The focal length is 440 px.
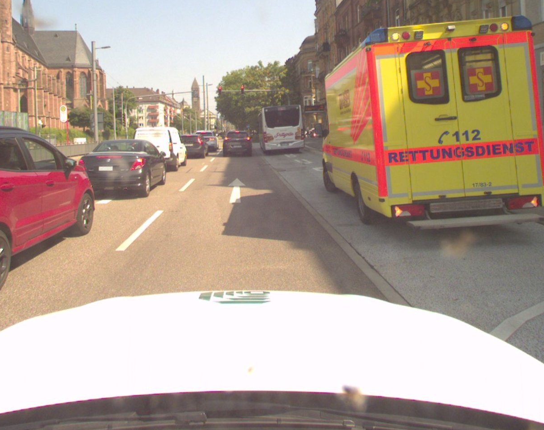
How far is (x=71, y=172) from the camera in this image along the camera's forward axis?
5.84m

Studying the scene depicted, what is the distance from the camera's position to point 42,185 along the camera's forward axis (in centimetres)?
494

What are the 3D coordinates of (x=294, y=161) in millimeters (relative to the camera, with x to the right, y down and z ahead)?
(995, -2576, 21280)

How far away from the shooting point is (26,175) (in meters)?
4.62

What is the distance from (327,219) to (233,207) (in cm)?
213

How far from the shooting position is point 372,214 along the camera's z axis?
5.92 metres

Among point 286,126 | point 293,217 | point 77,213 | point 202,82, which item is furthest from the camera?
point 202,82

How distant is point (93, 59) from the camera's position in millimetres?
31492

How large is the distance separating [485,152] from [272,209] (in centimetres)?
398

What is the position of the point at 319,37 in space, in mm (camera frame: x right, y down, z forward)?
(7240, -26499, 63700)

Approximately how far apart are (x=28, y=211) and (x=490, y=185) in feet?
18.3

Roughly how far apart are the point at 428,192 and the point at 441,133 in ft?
2.48

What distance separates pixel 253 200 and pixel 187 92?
35.0 m

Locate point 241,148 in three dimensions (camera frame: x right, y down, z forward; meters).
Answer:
(-1.99, -3.99, 26.47)

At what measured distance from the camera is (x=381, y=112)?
5.61 m

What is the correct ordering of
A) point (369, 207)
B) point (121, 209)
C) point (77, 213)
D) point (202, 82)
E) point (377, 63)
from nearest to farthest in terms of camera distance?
point (377, 63)
point (77, 213)
point (369, 207)
point (121, 209)
point (202, 82)

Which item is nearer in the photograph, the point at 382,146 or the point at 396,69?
the point at 382,146

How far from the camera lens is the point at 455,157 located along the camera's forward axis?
5.85 meters

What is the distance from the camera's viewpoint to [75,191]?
596 cm

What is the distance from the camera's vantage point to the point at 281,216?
313 inches

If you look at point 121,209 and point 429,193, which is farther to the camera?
point 121,209

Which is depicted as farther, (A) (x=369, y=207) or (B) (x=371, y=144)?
(A) (x=369, y=207)

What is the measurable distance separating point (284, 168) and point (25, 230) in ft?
45.5
